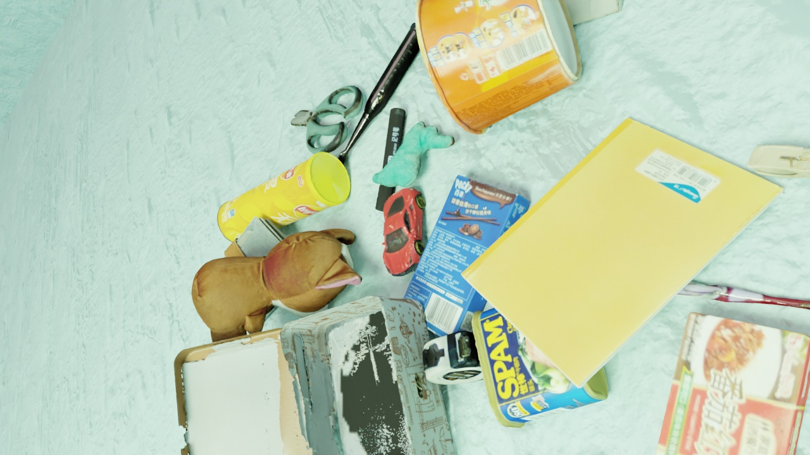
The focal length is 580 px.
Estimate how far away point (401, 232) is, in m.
0.631
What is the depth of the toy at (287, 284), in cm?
69.0
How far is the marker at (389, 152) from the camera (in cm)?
71.0
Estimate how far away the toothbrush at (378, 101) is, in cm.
75.7
